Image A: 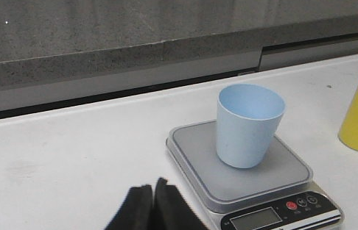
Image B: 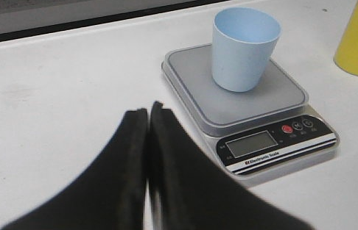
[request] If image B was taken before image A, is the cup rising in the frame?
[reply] No
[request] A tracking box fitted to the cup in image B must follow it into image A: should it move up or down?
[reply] Down
